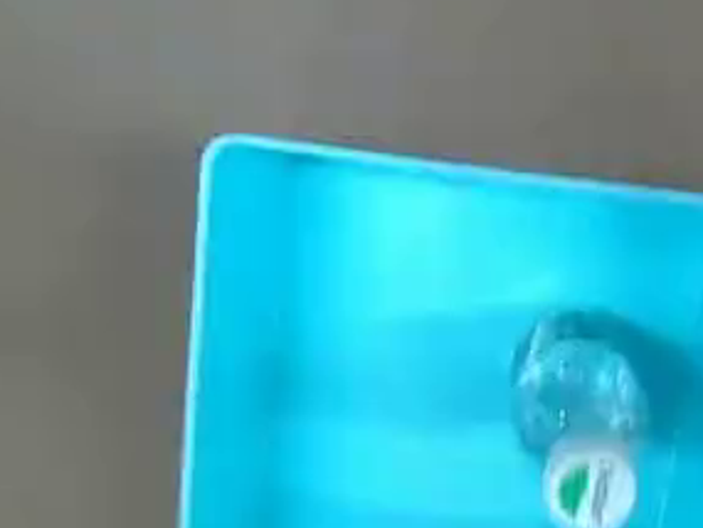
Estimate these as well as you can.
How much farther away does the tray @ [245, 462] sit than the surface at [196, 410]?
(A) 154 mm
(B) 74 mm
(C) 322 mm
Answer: B
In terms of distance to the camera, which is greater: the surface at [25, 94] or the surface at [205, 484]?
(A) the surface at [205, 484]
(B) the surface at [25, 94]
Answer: B
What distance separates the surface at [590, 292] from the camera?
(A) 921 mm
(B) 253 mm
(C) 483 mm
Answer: C
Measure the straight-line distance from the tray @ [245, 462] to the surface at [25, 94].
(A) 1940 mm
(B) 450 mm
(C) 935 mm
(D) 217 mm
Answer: D
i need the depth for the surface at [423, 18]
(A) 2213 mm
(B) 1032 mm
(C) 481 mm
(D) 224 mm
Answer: C
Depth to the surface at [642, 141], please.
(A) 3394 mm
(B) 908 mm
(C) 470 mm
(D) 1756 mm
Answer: C
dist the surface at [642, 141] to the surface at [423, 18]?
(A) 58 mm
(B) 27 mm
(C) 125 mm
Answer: C
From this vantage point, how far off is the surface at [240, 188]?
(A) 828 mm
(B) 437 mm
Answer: B
